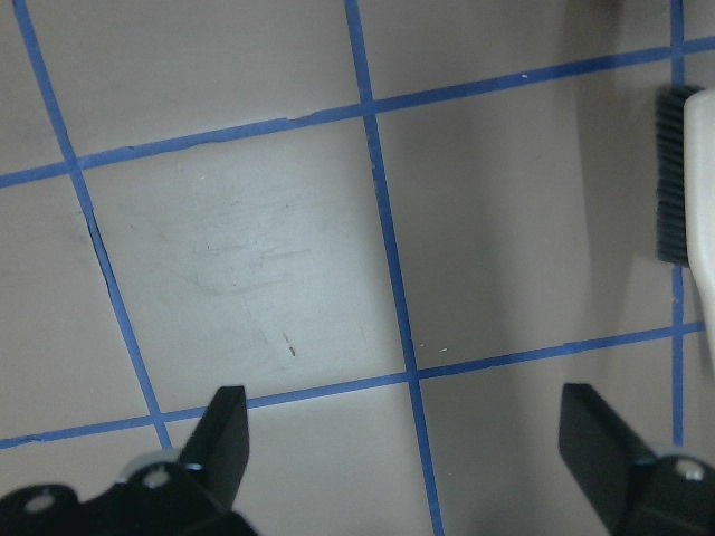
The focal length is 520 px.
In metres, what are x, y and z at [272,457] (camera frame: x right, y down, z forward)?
(-0.090, 0.182, 0.497)

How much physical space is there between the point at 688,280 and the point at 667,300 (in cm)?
2.4

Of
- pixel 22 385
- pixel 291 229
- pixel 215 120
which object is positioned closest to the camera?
pixel 215 120

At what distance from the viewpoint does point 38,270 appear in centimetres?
43.8

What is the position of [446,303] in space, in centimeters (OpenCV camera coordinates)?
(6.9, 3.2, 45.5)

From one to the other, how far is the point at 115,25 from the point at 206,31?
0.218ft

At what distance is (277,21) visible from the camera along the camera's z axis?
38.7cm

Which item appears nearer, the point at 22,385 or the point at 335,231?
the point at 335,231

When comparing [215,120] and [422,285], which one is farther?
[422,285]

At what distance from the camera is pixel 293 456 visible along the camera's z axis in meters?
0.50

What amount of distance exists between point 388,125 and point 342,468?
12.65 inches

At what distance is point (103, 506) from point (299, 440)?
16.30 inches

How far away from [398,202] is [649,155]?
8.14 inches

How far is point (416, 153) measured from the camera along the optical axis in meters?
0.42

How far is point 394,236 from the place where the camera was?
1.432 feet

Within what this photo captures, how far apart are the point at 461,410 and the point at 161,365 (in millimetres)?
276

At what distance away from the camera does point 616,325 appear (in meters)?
0.47

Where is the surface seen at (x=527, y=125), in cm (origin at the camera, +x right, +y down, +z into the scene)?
(12.7, -11.1, 41.3)

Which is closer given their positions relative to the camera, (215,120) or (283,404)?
(215,120)

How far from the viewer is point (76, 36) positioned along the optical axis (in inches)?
15.22

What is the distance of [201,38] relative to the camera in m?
0.39

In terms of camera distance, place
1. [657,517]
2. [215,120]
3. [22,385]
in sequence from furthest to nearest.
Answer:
[22,385] > [215,120] > [657,517]

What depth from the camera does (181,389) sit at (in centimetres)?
47.4
